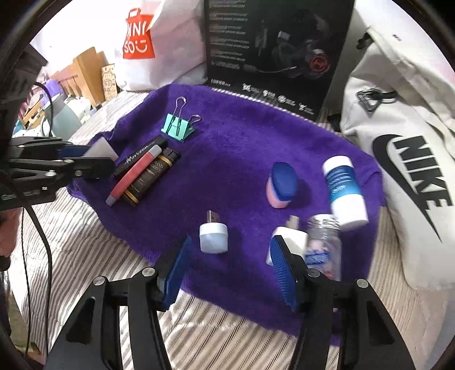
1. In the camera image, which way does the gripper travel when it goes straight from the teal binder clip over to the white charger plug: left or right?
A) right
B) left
A
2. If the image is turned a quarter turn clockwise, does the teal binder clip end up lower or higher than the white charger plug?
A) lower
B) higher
B
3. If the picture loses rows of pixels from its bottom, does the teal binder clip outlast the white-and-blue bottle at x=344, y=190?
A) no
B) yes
B
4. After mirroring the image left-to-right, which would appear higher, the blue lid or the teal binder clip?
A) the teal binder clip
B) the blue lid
A
